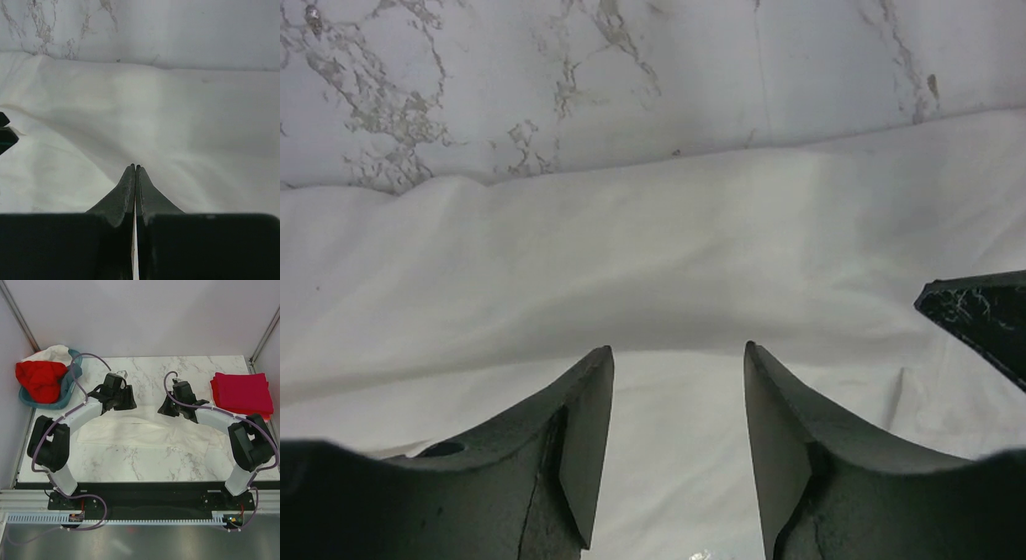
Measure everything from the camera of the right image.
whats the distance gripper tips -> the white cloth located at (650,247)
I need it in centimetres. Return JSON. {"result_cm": 9.6}
